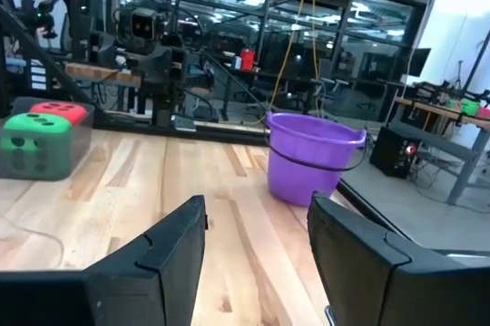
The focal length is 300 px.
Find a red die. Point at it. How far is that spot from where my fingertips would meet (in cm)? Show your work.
Where the fingertips would meet: pixel (260, 210), depth ≈ 10.9 cm
Red die: pixel (68, 110), depth ≈ 51.8 cm
Ahead = object depth − fingertip depth = 51.8 − 10.9 = 40.9 cm
Right of the fingertips ≈ -29.9 cm
Down from the fingertips ≈ -10.7 cm
Total distance = √(ahead² + right² + down²) = √(40.9² + (-29.9)² + (-10.7)²) = 51.8 cm
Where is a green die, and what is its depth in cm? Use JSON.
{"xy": [36, 139], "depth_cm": 42.1}
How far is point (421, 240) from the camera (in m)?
2.105
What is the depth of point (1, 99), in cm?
64.1
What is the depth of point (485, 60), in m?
3.528
